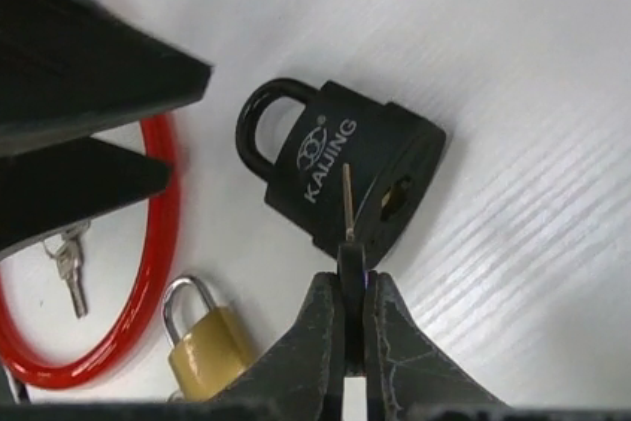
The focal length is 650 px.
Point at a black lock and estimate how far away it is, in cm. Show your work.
Pixel: (352, 132)
Opposite edges: (296, 225), (361, 95)
Apparent size = √((361 - 296)² + (225 - 95)²) = 145 px
True size ≈ 5.1 cm
Depth = focal length × true size / apparent size = 650 × 5.1 / 145 = 22.9 cm
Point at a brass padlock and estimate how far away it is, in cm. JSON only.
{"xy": [212, 353], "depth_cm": 25.9}
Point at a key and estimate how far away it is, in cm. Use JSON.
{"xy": [67, 256], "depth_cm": 33.4}
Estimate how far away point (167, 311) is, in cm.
28.6
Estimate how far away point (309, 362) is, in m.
0.091
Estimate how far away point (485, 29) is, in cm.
22.8
